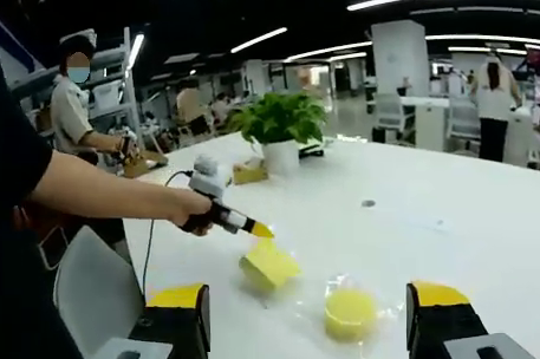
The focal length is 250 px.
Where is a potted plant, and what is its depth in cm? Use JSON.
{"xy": [279, 122], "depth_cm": 89.1}
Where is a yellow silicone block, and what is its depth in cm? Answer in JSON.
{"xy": [350, 308], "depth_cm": 31.7}
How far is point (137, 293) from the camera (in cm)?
41.4
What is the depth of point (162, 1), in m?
2.494
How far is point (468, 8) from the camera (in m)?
3.446
